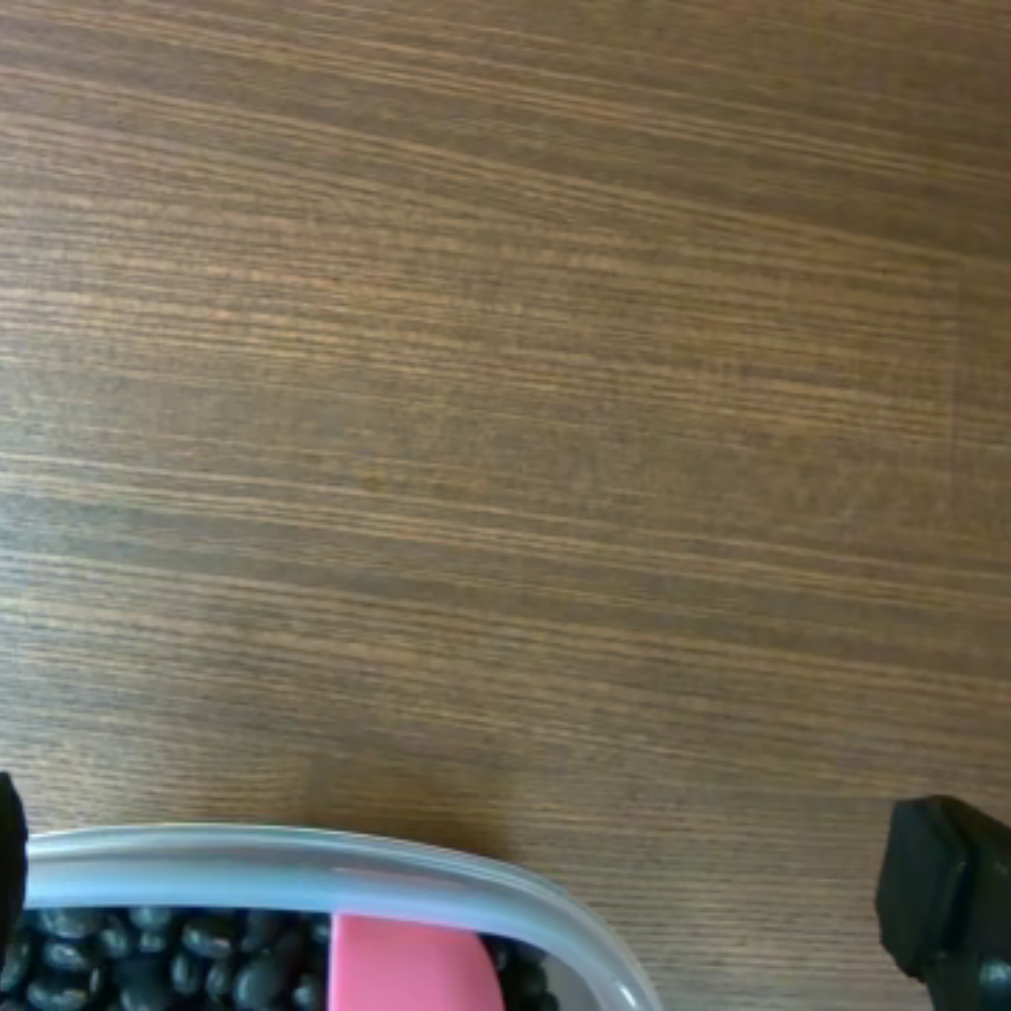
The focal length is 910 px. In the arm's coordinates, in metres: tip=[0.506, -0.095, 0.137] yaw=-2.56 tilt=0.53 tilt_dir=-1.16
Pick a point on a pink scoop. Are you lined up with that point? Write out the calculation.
Pink scoop: at (405, 967)
Spot straight below the gripper: (415, 685)
Offset right in the image: about -0.004 m
Offset up in the image: about -0.046 m
Image right, in the arm's axes = (cos(yaw), sin(yaw)) = (cos(-2.56), sin(-2.56)) = (-0.836, -0.549)
Image up, in the arm's axes = (-sin(yaw), cos(yaw)) = (0.549, -0.836)
Move = offset right * image right + offset up * image up = -0.004 * (-0.836, -0.549) + (-0.046) * (0.549, -0.836) = (-0.022, 0.041) m
New position = tip + move = (0.506, -0.095) + (-0.022, 0.041) = (0.484, -0.054) m
Length of the move = sqrt((-0.022)^2 + 0.041^2) = 0.047 m
Lined up (within 0.02 m)? 0.047 >= 0.02, so no
